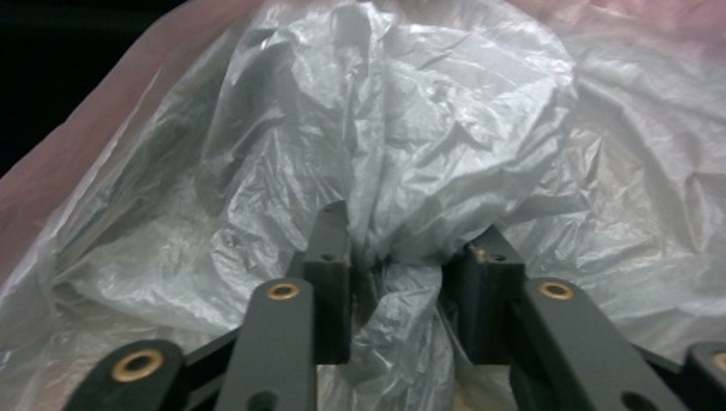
Determine whether pixel (322, 279) or pixel (141, 382) is closer to the camera.

pixel (141, 382)

Determine whether pixel (281, 386) or pixel (447, 244) is closer to the camera.

pixel (281, 386)

Determine whether pixel (586, 334) or pixel (408, 331) is closer to the camera.

pixel (586, 334)

